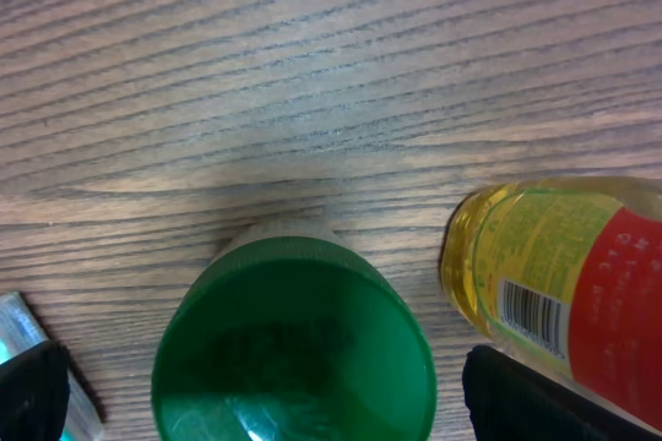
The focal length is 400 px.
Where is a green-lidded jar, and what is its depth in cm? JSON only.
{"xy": [294, 359], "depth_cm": 8.2}
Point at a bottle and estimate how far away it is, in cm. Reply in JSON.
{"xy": [555, 263], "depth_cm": 10.5}
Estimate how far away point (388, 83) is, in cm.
16.5
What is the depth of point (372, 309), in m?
0.081
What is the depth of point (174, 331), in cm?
8.2
